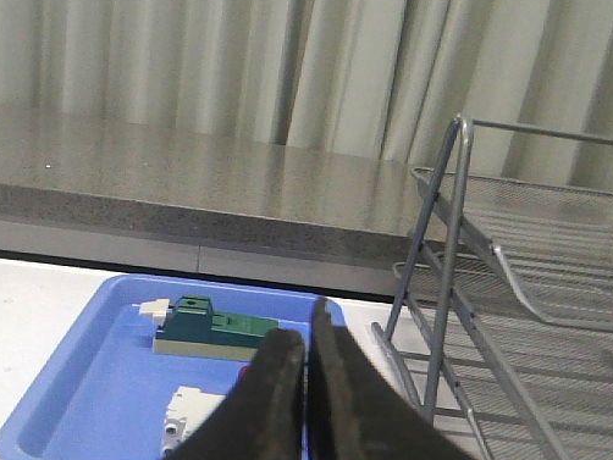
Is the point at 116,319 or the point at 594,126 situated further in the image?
the point at 594,126

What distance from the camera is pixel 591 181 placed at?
1368 mm

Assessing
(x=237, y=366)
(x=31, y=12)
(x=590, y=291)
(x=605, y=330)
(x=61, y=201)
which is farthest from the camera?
(x=31, y=12)

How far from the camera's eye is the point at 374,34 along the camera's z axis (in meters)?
1.224

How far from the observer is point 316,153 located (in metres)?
1.271

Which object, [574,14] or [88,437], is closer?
[88,437]

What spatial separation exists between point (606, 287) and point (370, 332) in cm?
27.7

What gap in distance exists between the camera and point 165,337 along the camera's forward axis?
56.6cm

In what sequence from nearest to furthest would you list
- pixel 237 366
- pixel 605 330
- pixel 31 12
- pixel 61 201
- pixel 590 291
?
1. pixel 605 330
2. pixel 590 291
3. pixel 237 366
4. pixel 61 201
5. pixel 31 12

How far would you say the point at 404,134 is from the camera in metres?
1.295

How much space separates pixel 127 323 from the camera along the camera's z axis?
61.3 cm

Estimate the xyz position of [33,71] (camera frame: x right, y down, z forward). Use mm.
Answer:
(-556, -323, 1228)

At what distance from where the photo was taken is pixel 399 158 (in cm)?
130.9

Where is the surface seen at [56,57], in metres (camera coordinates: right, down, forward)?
(-0.501, -0.346, 1.209)

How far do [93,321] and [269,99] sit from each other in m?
0.790

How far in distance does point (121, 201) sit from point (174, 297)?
144mm

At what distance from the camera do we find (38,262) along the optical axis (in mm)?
733

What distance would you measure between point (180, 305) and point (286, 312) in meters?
0.148

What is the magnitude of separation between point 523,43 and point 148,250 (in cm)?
92.0

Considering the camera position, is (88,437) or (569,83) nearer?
(88,437)

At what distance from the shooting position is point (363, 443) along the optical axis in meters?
0.075

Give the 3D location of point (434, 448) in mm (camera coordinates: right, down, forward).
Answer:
(16, 27, 75)

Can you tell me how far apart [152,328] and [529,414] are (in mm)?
390
